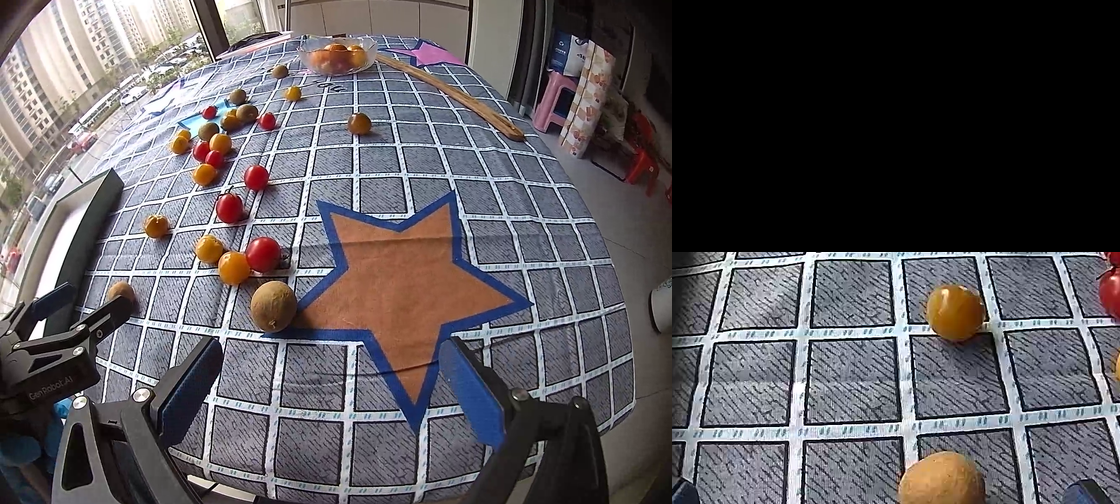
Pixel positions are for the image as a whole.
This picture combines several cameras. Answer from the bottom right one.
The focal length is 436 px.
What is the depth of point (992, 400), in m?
0.154
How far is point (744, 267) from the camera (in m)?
0.194
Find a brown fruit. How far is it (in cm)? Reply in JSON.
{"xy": [941, 489], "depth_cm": 11.7}
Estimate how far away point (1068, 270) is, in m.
0.191
